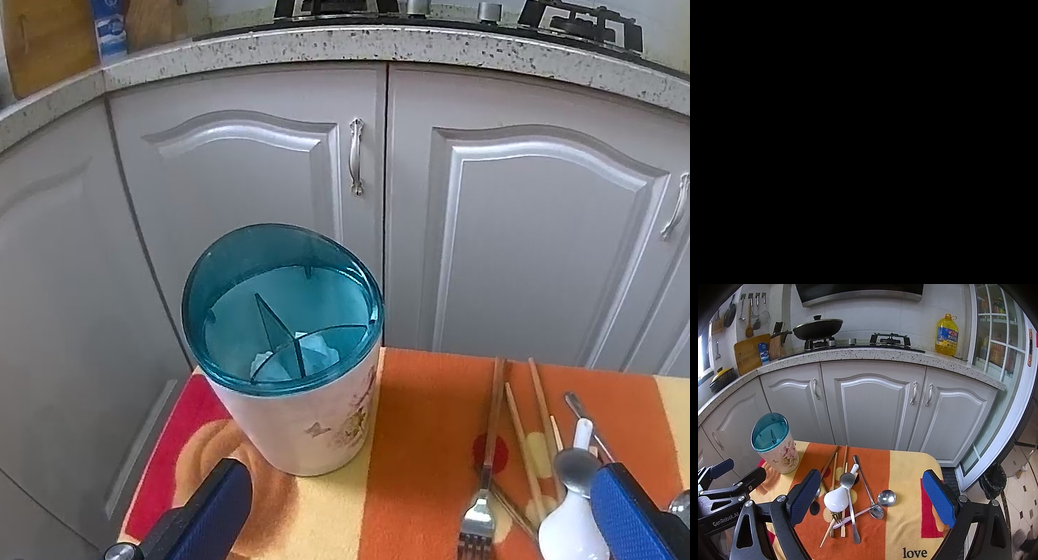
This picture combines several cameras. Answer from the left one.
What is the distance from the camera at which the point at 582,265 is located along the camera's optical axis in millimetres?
579

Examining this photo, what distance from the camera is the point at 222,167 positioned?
0.63 meters

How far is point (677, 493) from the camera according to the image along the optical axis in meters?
0.24

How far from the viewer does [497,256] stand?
610mm

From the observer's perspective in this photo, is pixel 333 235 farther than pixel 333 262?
Yes

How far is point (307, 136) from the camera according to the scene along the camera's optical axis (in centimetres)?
57.3

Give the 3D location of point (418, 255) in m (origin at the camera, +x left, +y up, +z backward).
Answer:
(-0.108, 0.038, -0.647)

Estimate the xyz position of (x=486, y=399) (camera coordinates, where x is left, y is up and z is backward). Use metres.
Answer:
(-0.117, -0.098, -0.338)

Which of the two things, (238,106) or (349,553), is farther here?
(238,106)

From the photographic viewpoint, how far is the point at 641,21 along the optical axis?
73.1cm

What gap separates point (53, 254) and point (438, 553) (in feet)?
2.06

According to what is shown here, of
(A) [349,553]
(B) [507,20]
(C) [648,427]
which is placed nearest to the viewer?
(A) [349,553]

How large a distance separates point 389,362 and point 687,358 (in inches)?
25.18

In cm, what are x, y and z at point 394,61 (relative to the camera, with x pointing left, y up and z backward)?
(-4.9, 27.0, -48.5)

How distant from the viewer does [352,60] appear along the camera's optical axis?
0.49 m

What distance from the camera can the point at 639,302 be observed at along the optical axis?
0.58 metres

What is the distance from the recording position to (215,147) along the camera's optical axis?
2.011 feet

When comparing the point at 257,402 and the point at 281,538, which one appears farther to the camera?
the point at 281,538

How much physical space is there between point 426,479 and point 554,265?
1.422 feet

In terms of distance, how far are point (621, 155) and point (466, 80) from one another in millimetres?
220

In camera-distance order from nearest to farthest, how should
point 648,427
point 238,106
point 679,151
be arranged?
point 648,427, point 679,151, point 238,106

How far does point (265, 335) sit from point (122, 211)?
550 millimetres

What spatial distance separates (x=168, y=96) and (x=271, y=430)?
0.54 meters
